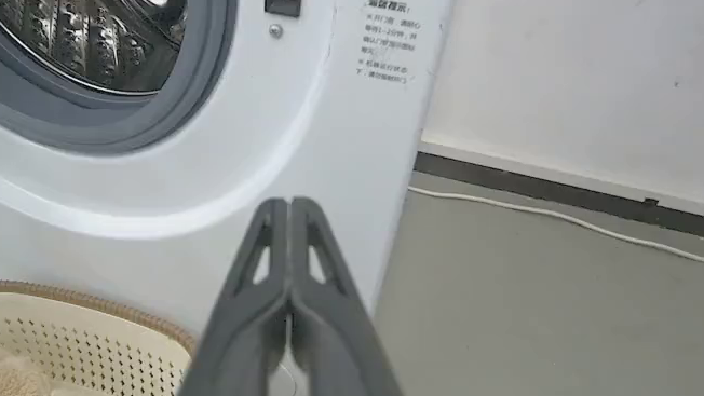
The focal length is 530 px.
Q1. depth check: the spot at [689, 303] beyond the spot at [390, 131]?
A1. Yes.

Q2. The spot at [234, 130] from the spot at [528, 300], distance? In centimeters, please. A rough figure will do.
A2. Approximately 57 cm.

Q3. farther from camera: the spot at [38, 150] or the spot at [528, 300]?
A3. The spot at [528, 300].

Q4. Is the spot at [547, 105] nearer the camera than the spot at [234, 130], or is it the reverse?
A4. The spot at [234, 130].

